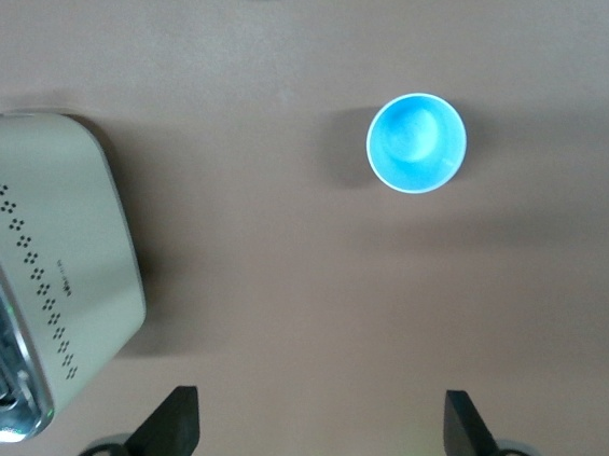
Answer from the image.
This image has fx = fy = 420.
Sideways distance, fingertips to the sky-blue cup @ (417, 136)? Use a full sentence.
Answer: I need to move sideways to line up with the sky-blue cup @ (417, 136), and the move is 7.6 cm to the right.
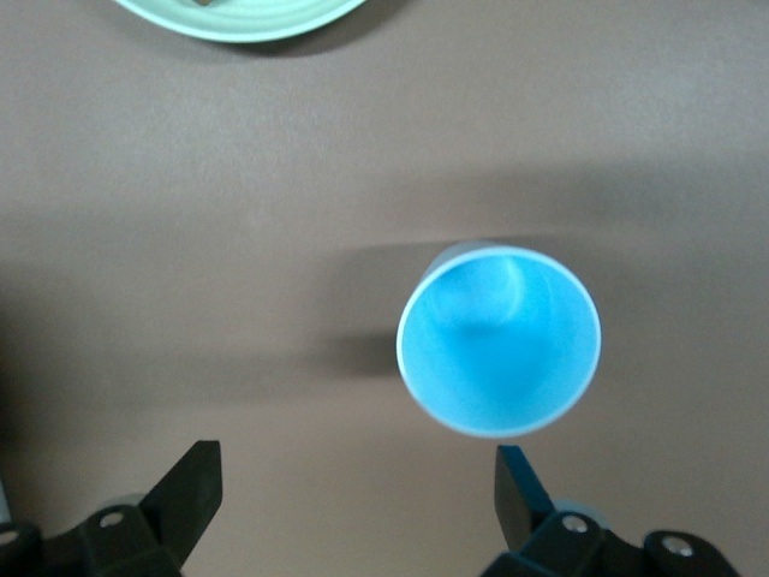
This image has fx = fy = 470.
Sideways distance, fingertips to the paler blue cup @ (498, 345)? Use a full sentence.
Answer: I need to move sideways to line up with the paler blue cup @ (498, 345), and the move is 6.8 cm to the right.
